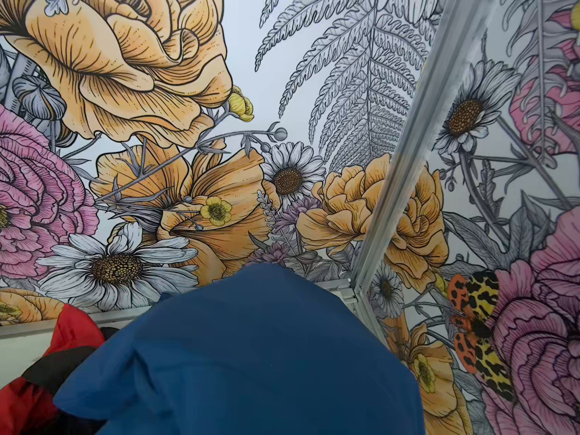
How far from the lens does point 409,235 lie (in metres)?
0.485

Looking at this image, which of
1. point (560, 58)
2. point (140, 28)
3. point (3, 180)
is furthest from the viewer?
point (3, 180)

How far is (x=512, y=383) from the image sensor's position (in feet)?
1.018

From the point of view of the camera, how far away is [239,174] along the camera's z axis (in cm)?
41.9

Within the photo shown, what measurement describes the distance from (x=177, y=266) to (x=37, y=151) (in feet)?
0.958

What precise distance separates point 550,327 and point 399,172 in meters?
0.273

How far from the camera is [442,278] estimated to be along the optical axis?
412 mm

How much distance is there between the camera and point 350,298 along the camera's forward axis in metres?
0.648

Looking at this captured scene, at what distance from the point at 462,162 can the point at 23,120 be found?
1.963 feet

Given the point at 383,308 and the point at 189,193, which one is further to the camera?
the point at 383,308

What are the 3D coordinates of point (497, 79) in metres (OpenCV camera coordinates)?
(0.245, -0.153, 0.310)

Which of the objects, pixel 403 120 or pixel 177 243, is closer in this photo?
pixel 403 120

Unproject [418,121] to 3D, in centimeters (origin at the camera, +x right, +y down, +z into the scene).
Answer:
(20.0, -13.8, 39.9)

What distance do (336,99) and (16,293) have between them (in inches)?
28.74

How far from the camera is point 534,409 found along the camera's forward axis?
0.942 feet

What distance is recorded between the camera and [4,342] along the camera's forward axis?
489mm

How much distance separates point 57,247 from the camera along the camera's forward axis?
43.1 cm

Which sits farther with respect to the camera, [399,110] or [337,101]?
[399,110]

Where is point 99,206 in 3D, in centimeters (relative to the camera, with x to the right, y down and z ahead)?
(-32.7, -1.7, 40.2)

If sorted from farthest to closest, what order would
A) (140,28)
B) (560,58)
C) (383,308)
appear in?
(383,308)
(140,28)
(560,58)

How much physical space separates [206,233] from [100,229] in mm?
187

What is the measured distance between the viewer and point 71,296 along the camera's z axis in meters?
0.516

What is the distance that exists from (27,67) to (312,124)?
36.3 centimetres
